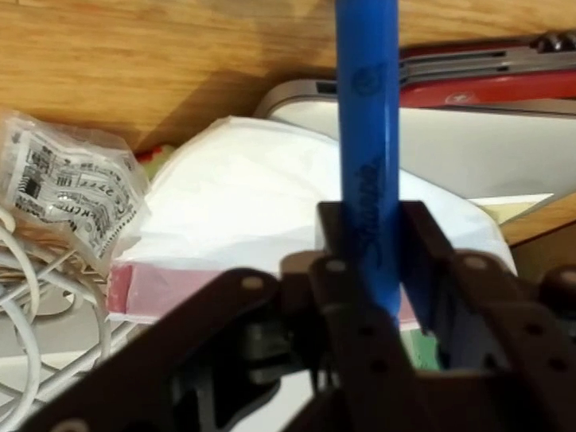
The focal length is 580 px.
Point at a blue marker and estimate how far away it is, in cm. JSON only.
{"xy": [367, 112], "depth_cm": 15.6}
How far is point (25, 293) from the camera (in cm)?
31.4
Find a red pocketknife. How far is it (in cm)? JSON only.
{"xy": [521, 87], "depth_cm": 20.1}
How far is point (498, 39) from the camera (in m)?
0.198
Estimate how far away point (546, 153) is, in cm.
26.5
